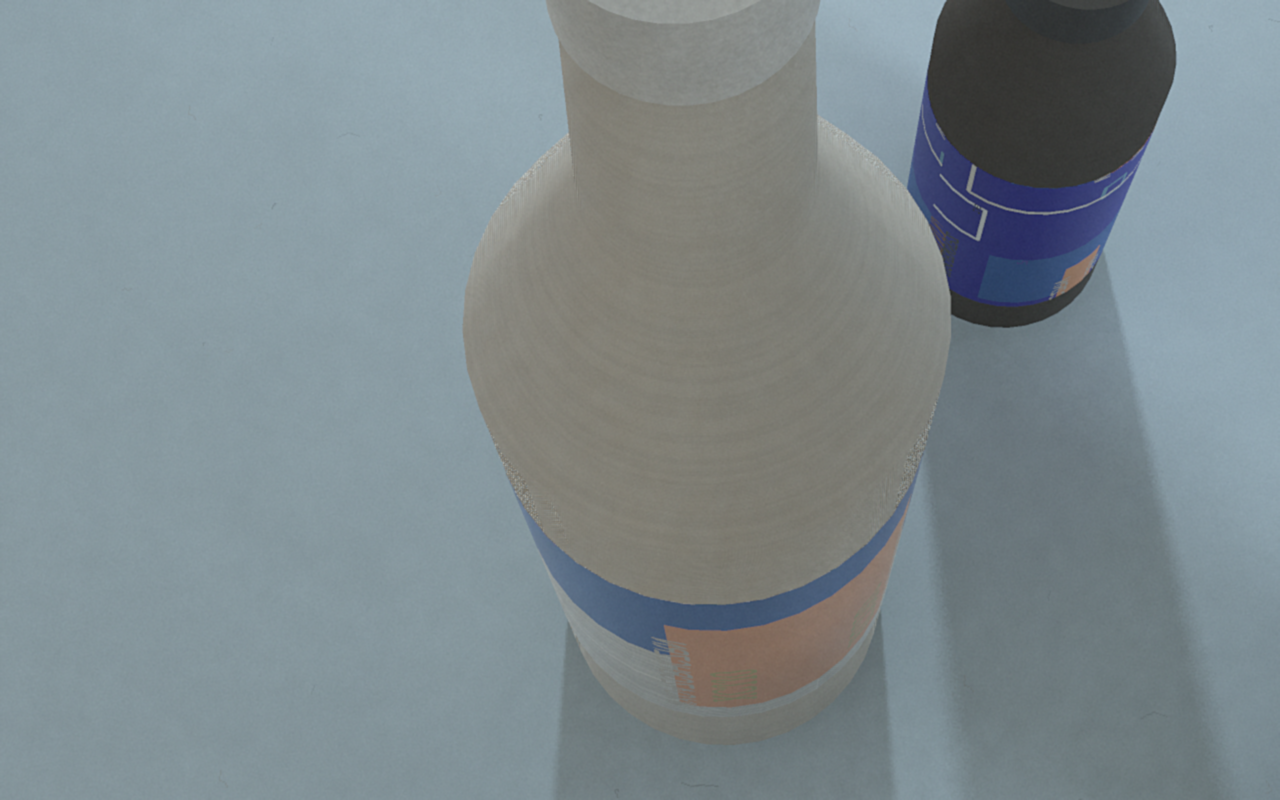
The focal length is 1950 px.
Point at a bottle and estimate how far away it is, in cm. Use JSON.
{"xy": [709, 363], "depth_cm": 26.0}
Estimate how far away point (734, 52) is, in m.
0.196
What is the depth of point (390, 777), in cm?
46.8
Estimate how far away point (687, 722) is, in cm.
44.1
